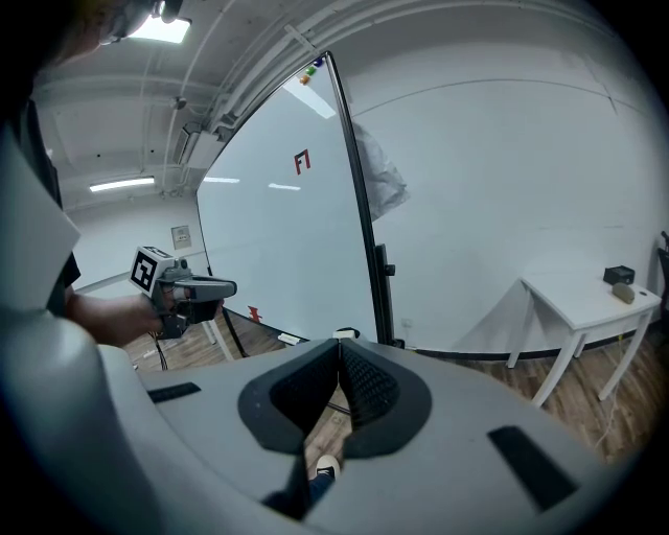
Input: How far into the scene is the surface at (x=241, y=339), counting from the camera?
Output: 1.93 m
Input: How far away from the viewer does the surface at (x=202, y=339) sit?
Output: 1.97 m
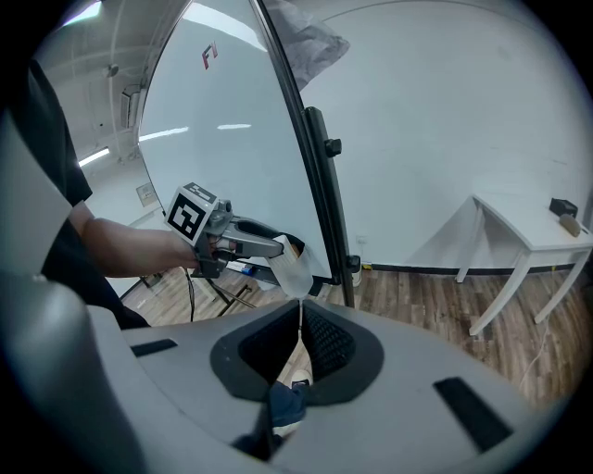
Input: How far into the scene is the surface at (x=237, y=210), counting from the camera?
Output: 0.34 m
Input: How far away from the viewer does the surface at (x=214, y=190) sit?
Output: 0.35 m
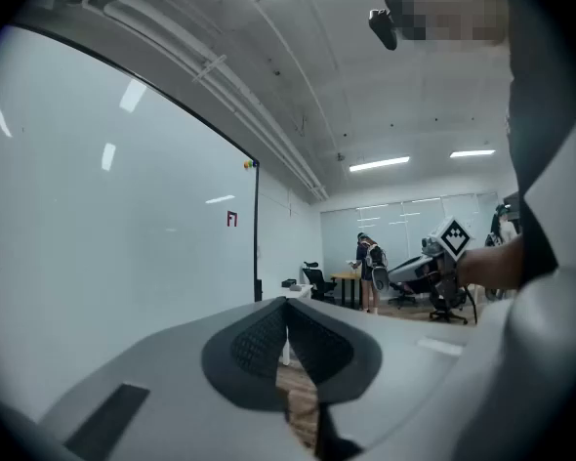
Input: How far into the scene is the surface at (x=386, y=302), counting from the camera?
Output: 2.89 m
Input: How far away from the viewer does the surface at (x=358, y=208) sit?
Output: 3.76 m
